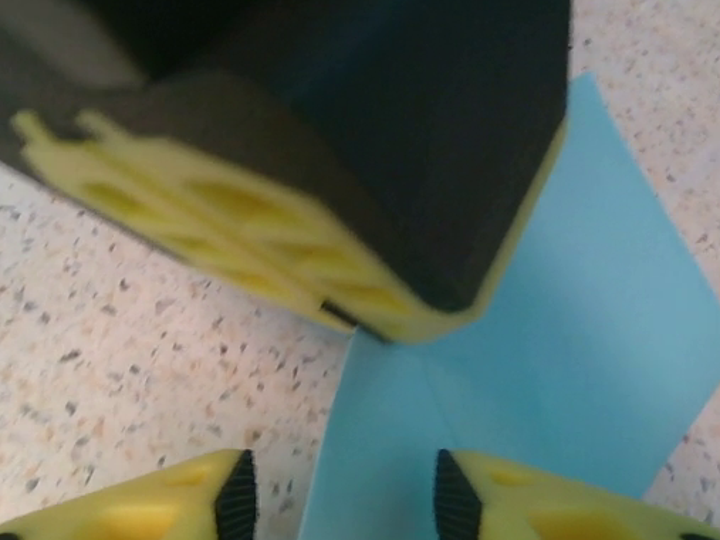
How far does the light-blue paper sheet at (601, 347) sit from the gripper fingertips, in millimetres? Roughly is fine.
89

